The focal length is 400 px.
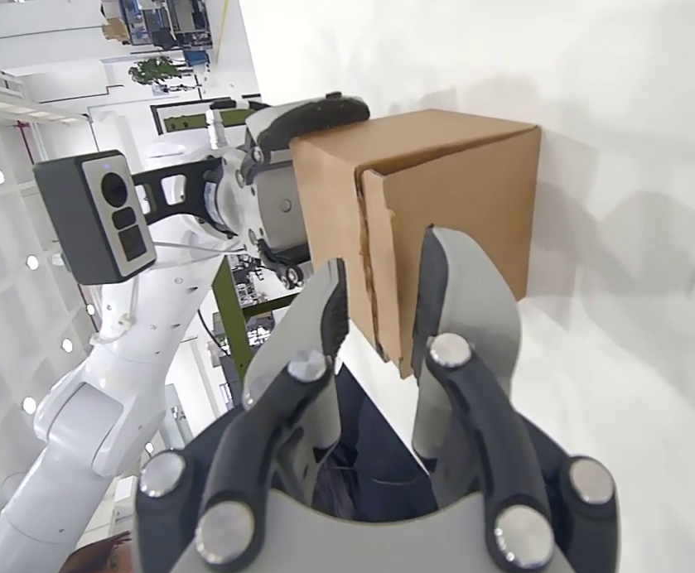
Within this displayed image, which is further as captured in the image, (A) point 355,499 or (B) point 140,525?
(A) point 355,499

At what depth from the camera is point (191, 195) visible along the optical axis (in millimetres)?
286

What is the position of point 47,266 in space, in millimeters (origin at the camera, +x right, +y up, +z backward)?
(-4432, 320, -6026)

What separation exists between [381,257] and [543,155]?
79 millimetres

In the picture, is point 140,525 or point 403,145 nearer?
point 140,525

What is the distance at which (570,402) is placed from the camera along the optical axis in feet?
0.59

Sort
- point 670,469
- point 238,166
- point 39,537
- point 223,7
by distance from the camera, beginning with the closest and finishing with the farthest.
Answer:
point 670,469, point 238,166, point 39,537, point 223,7

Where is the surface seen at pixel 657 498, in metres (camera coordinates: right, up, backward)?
(0.126, -0.088, -0.147)

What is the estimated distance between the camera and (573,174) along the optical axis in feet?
0.45

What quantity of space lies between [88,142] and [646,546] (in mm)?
7612

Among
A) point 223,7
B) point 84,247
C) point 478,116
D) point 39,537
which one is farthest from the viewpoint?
point 223,7

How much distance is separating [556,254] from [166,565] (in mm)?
162

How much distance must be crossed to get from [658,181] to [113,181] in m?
0.24

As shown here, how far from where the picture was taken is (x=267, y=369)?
0.294ft

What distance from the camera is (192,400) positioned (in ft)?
18.20

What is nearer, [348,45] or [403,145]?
[403,145]

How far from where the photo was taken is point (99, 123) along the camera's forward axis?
587.0 centimetres

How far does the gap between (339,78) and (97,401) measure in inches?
15.57

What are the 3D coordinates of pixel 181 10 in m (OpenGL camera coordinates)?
(-1.817, 2.978, -4.055)

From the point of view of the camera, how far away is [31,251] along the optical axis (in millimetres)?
5780

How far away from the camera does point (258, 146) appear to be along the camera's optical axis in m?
0.20

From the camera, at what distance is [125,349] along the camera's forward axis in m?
0.40

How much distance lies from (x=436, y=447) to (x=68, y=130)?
770.0 centimetres
